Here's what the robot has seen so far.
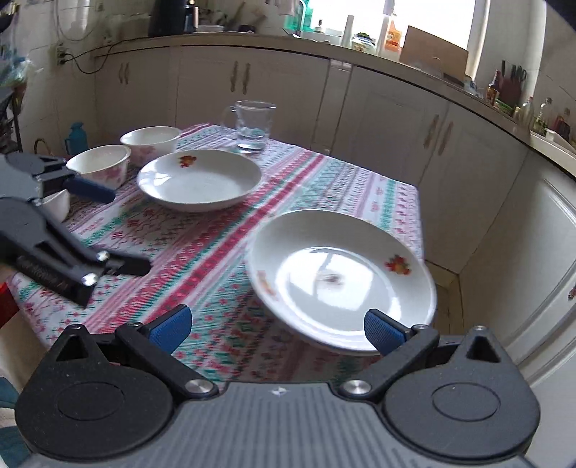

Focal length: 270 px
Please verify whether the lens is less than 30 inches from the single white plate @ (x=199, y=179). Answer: Yes.
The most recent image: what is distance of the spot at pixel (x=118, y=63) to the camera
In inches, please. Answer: 44.3 inches.
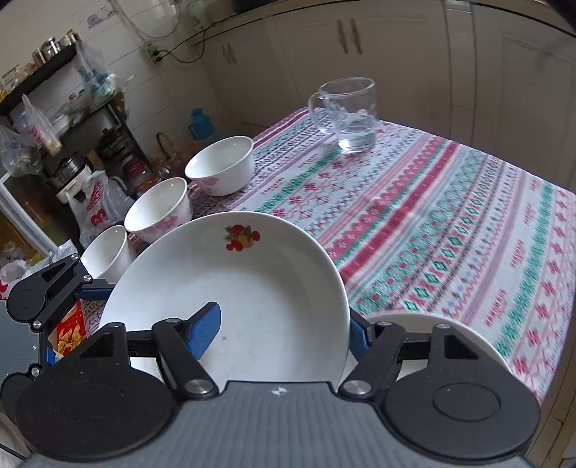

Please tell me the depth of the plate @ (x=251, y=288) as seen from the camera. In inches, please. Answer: 6.8 inches.
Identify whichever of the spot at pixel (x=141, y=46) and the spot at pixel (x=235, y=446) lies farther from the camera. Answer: The spot at pixel (x=141, y=46).
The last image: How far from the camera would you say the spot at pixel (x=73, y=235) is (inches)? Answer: 45.4 inches.
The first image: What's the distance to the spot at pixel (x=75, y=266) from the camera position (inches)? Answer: 4.6 inches.
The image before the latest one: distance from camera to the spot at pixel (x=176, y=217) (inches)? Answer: 12.7 inches.
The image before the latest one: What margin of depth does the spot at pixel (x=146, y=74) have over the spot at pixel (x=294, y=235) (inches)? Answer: 32.4 inches.
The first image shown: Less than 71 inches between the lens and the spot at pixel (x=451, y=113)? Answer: Yes.
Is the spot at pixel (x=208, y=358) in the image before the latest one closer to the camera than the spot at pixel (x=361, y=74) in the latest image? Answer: Yes.
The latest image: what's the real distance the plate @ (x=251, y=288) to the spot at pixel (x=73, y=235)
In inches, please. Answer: 58.8 inches.
